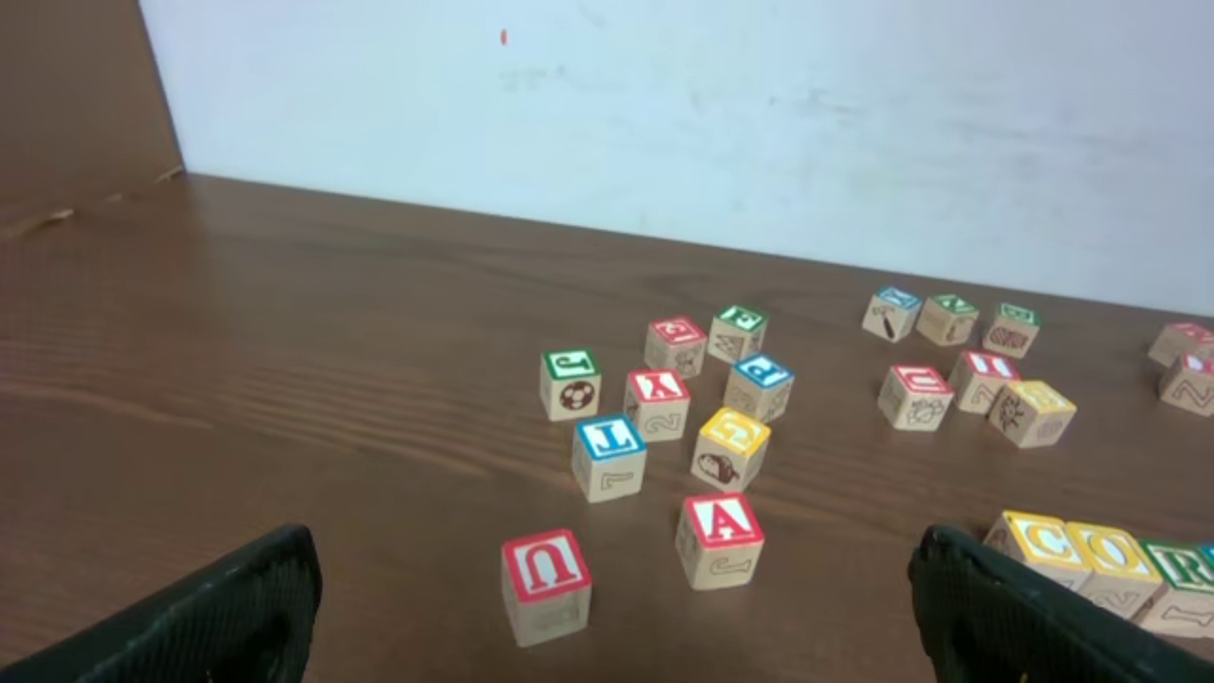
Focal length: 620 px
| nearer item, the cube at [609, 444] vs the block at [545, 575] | the block |
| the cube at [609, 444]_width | 3.9 cm |
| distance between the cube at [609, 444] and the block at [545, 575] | 8.3 cm |
